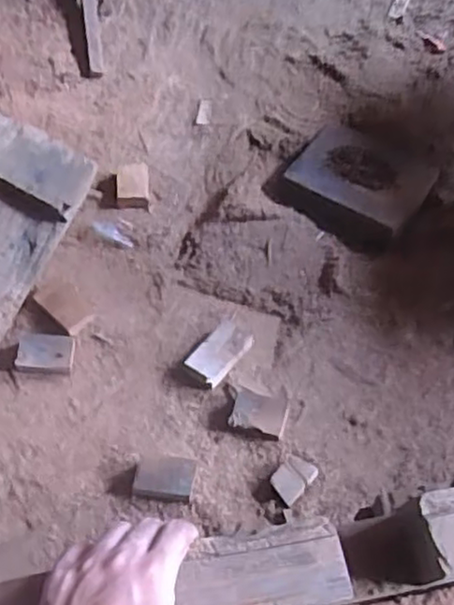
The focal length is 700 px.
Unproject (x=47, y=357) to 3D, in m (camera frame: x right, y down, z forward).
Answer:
(-0.236, 0.074, 0.909)

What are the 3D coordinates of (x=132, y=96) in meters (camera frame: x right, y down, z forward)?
(-0.154, -0.331, 1.160)

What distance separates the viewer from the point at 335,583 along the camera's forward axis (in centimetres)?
39.3

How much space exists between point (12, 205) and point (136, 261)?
0.612 feet

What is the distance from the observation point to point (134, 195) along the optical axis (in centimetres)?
102.9

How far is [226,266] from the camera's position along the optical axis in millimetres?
994

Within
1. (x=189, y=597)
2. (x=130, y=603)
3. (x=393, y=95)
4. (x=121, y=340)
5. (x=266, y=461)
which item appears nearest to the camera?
(x=130, y=603)

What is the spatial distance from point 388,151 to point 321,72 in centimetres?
20.3

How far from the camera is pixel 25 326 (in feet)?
3.125

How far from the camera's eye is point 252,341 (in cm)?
92.6

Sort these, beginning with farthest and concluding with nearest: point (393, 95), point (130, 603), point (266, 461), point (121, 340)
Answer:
point (393, 95)
point (121, 340)
point (266, 461)
point (130, 603)

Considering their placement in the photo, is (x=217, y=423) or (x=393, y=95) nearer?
(x=217, y=423)

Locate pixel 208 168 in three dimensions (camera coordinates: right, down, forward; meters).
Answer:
(-0.029, -0.201, 1.082)

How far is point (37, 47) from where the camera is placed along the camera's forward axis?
1.201 meters

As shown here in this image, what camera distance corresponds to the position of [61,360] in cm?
91.2

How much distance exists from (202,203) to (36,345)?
1.082ft

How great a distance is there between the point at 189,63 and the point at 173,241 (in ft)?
1.187

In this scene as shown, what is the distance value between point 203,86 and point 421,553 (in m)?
0.909

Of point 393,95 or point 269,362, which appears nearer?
point 269,362

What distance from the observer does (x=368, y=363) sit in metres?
0.915

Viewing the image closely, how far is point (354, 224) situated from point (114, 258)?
346 millimetres

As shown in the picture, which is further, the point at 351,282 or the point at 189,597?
the point at 351,282

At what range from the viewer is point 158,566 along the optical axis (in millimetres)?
366
